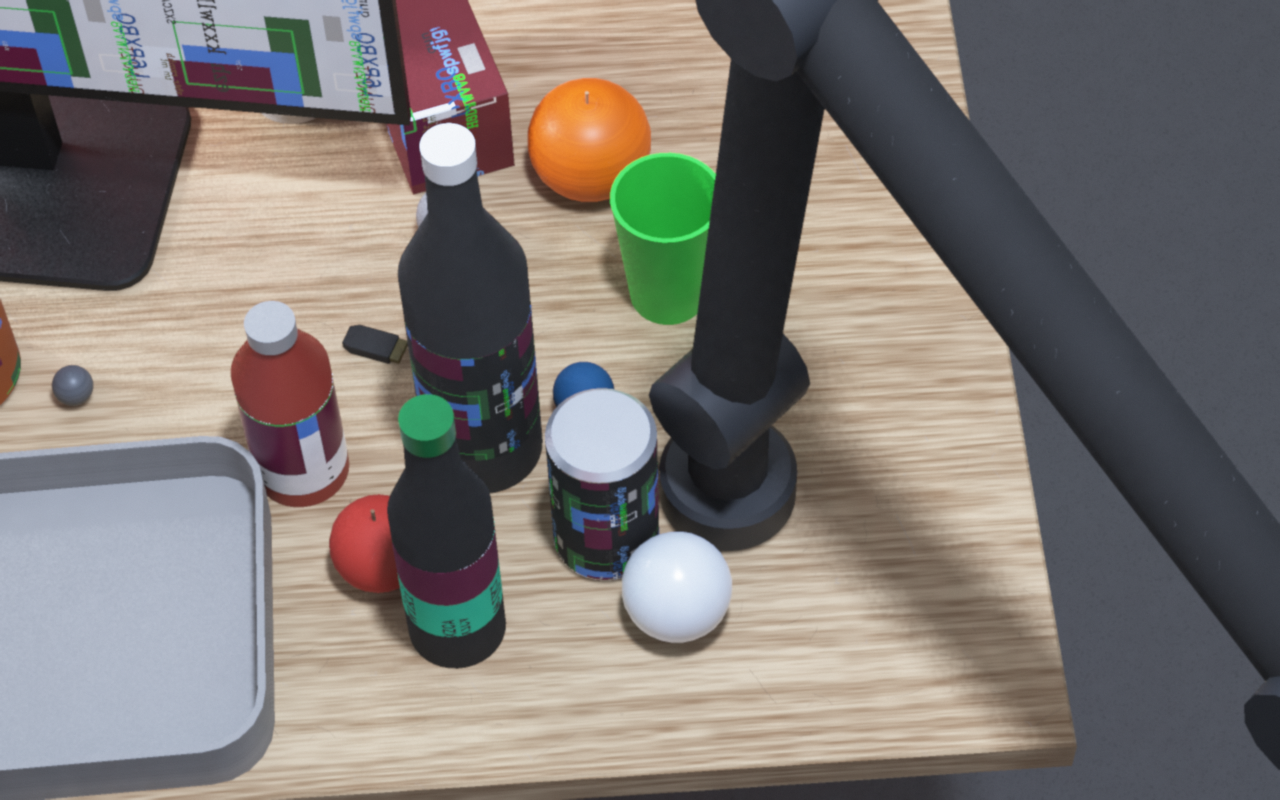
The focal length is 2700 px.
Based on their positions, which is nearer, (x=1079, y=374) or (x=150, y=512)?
(x=1079, y=374)

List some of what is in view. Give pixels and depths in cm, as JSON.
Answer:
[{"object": "bottle", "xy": [289, 408], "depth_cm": 161.2}, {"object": "ball", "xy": [72, 385], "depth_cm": 173.0}]

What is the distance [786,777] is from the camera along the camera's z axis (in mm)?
1613

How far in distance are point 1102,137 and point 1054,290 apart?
1865mm

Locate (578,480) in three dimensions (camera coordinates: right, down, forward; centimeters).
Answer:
(-3.6, 4.7, 157.4)

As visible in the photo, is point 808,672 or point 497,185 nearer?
point 808,672

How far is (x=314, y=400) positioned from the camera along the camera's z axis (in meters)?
1.620

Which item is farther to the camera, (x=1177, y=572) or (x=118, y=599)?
(x=1177, y=572)

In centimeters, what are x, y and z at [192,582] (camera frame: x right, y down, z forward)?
(-27.7, 11.3, 167.1)

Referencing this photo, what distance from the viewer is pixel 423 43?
1.815 meters

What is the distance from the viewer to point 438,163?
1471mm

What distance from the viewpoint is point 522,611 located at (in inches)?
65.32

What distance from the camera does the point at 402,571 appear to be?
156.4 cm

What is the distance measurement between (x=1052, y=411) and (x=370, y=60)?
1.335 metres

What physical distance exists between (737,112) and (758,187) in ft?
0.178

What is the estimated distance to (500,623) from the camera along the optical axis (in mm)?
1631

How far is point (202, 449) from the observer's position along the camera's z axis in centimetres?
168.9

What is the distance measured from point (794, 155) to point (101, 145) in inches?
26.52
